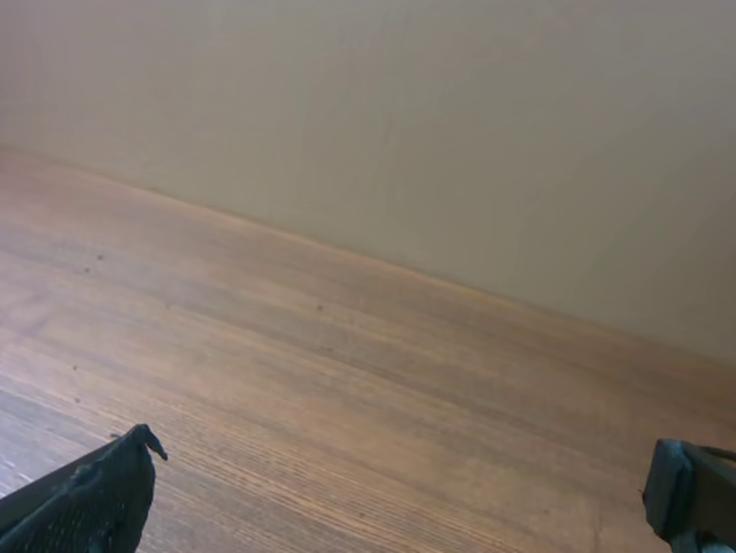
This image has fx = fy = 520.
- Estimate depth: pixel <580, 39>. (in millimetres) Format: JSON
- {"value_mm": 508}
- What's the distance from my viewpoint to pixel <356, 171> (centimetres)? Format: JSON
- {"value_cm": 64}
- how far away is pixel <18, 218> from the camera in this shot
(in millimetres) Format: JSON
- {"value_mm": 605}
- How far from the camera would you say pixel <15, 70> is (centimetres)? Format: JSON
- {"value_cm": 77}
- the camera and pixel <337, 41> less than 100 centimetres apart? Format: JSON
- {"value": true}
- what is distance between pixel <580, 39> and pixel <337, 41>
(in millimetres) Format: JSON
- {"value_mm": 265}
